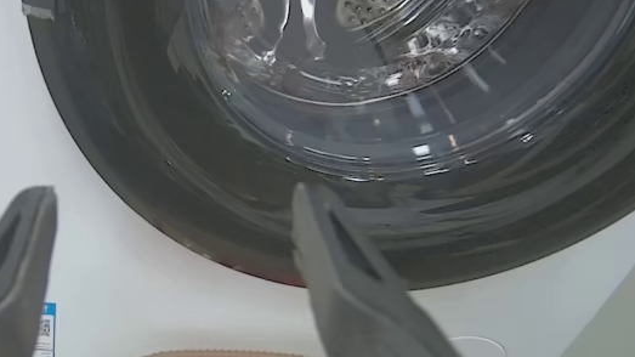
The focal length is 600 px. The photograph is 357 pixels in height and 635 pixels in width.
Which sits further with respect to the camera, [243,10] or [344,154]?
[344,154]

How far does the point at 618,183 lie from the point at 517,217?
7.0 cm

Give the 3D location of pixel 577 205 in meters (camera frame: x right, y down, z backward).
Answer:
(0.183, 0.018, -0.478)

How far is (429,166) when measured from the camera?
46.8 centimetres

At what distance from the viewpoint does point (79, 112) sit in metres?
0.365

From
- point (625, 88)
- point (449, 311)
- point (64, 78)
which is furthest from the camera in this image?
point (449, 311)

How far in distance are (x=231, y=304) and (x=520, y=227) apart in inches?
9.72

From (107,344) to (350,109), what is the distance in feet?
1.065

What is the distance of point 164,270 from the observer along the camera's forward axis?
0.506 metres

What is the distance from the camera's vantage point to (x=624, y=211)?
484 millimetres

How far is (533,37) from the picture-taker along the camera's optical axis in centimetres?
45.2

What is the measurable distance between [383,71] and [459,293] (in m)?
0.234

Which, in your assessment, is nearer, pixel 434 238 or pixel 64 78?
pixel 64 78

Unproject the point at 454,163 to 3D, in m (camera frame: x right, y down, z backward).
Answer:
(0.098, -0.013, -0.467)

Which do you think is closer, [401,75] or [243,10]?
[243,10]

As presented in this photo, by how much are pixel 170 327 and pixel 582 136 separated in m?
0.375

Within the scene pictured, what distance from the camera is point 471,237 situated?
0.486 metres

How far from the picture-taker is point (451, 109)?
1.557 feet

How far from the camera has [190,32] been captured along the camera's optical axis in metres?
0.377

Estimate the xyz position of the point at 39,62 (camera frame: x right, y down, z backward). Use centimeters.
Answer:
(-17.3, -7.2, -34.0)

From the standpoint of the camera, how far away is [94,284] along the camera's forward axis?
19.84 inches

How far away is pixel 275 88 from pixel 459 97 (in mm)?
141

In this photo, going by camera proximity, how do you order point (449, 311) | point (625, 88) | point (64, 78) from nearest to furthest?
1. point (64, 78)
2. point (625, 88)
3. point (449, 311)
